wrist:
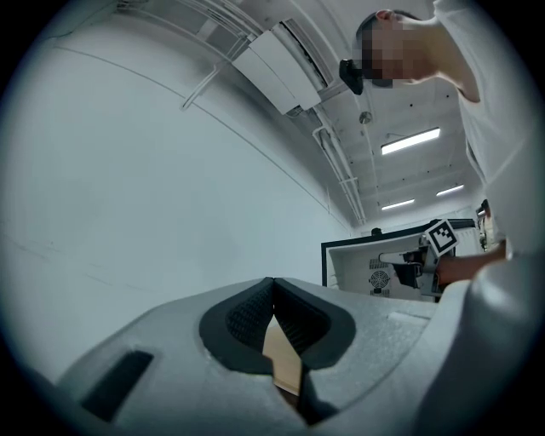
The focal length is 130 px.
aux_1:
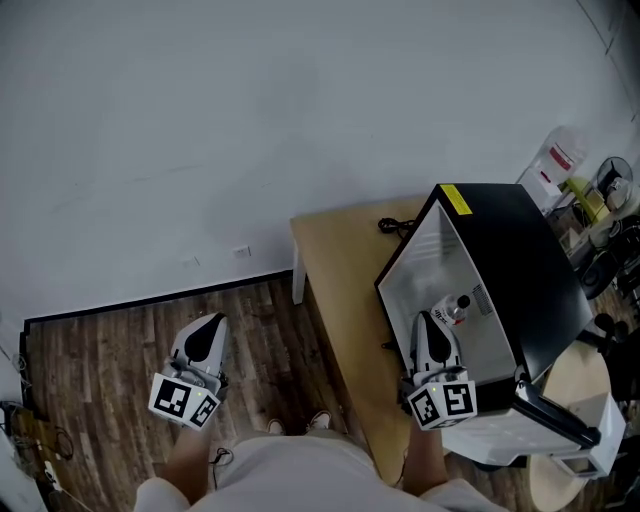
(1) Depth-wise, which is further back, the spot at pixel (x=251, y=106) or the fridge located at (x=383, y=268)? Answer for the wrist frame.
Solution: The spot at pixel (x=251, y=106).
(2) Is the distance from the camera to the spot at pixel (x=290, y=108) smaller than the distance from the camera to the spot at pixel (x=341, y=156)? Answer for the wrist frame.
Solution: Yes.
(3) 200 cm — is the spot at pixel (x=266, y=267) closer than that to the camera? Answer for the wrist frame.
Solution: Yes.
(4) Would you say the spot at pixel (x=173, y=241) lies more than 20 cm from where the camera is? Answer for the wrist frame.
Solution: Yes.
